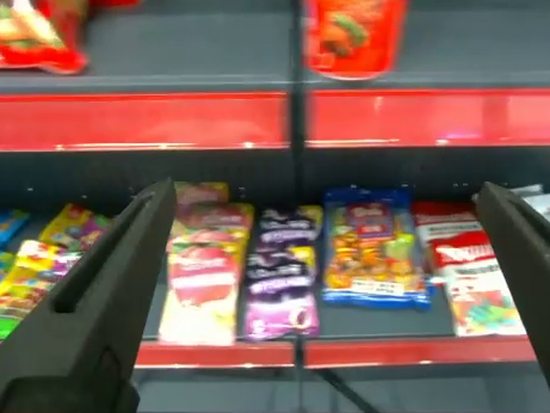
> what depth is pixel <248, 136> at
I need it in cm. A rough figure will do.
Roughly 29 cm.
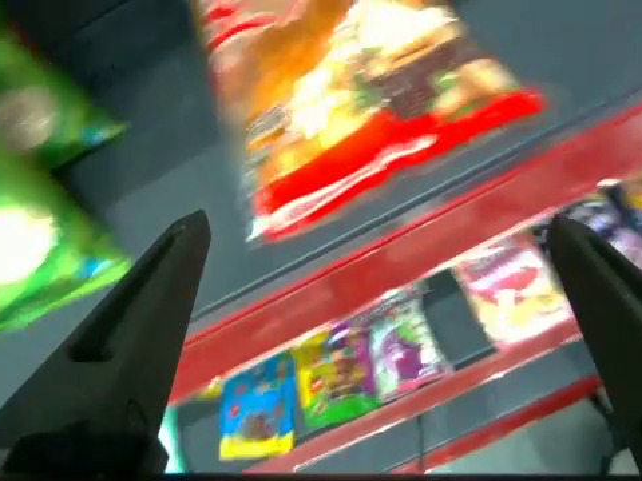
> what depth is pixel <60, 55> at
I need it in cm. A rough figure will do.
Roughly 41 cm.
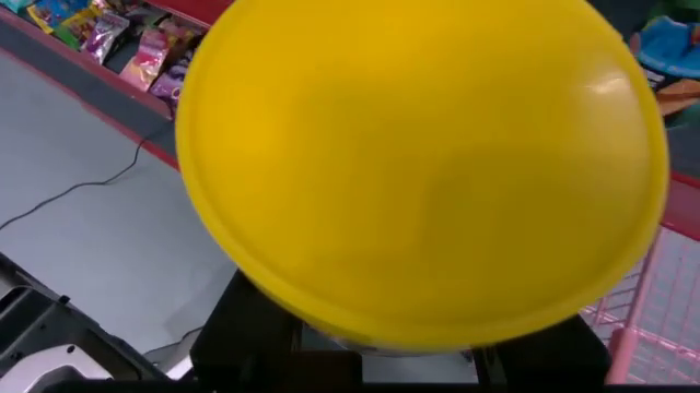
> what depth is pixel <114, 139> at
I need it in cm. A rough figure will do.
Roughly 147 cm.
